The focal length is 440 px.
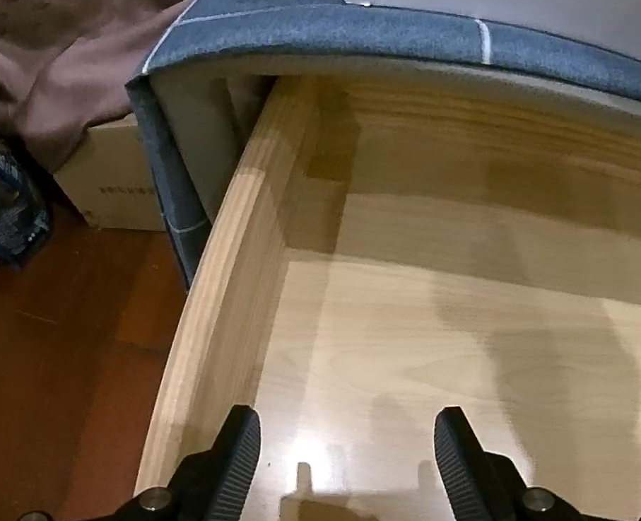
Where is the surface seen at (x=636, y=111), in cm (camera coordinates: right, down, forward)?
(12.2, -6.2, 13.0)

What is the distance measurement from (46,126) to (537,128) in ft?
1.957

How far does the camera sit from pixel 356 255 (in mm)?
268

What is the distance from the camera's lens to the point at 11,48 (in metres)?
0.514

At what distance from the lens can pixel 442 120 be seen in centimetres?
30.3

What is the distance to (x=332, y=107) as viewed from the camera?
311 millimetres

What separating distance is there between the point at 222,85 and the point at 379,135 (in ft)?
0.485

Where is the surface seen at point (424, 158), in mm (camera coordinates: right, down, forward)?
(74, -75, 304)

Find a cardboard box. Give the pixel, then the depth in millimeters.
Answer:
[104, 179], 591 millimeters

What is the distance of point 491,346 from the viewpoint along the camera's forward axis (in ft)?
0.761

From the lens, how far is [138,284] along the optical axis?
0.657 m

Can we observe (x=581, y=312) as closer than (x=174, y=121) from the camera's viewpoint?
No

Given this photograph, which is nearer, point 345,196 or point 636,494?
point 636,494

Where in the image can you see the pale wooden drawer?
(239, 235)

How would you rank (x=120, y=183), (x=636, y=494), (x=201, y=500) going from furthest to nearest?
1. (x=120, y=183)
2. (x=636, y=494)
3. (x=201, y=500)

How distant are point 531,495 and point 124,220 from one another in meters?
0.733

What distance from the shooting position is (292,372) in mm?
234

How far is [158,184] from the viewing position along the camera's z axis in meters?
0.237

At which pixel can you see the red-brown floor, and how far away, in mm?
(34,375), 590 mm

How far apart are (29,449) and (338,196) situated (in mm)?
625
